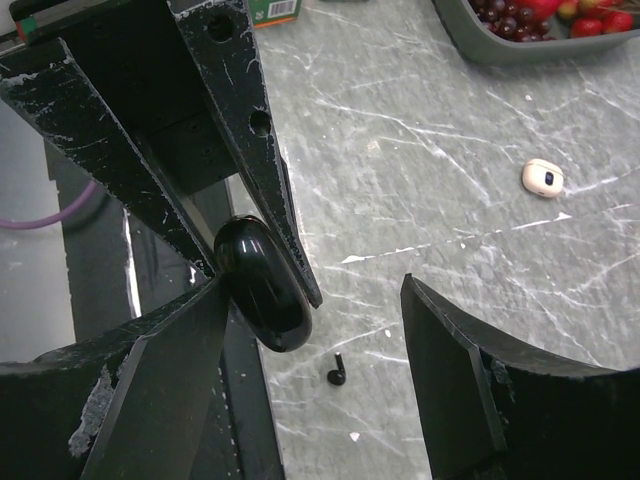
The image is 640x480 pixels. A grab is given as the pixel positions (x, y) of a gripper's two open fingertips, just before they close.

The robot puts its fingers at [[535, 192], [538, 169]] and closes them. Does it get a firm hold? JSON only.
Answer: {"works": false, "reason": "too_narrow"}

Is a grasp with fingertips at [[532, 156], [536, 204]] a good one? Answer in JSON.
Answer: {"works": true}

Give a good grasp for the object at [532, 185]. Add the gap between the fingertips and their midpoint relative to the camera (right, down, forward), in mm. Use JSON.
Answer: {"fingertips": [[519, 158], [557, 202]], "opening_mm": 76, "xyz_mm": [278, -75, 515]}

